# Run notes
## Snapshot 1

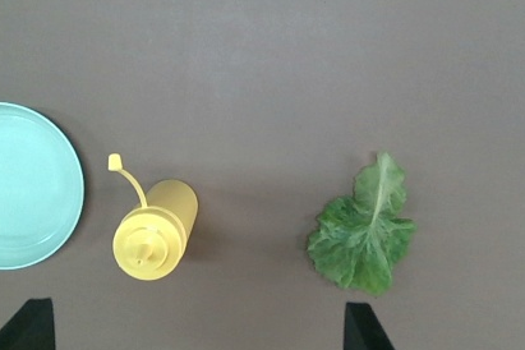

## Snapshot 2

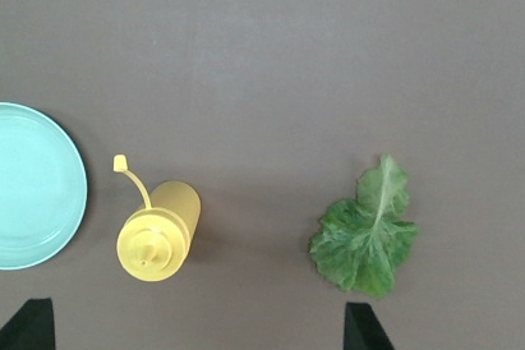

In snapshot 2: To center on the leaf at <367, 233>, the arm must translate right.
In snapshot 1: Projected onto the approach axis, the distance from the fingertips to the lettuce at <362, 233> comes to 40.4 cm.
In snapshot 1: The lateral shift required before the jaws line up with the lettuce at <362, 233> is 16.1 cm right.
